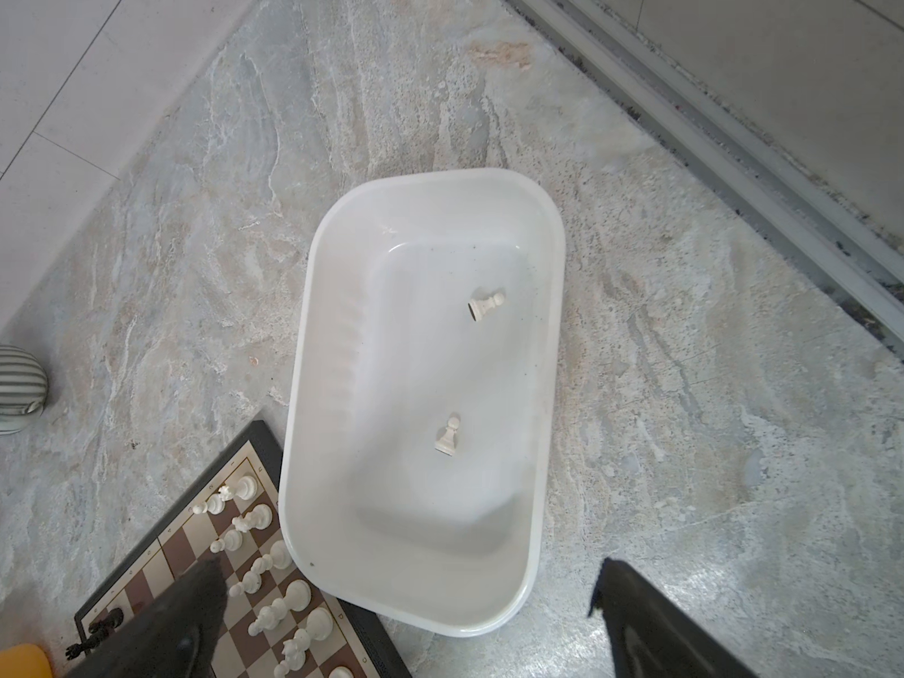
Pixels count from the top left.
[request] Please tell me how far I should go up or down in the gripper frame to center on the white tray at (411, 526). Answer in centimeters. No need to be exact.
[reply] The gripper should go 14 centimeters down.
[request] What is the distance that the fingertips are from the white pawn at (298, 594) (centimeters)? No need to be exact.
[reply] The gap is 24 centimeters.
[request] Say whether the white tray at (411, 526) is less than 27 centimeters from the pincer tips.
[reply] yes
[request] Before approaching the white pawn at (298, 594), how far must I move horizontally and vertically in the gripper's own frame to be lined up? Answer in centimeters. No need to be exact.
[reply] You'd move 8 centimeters left and 19 centimeters down.
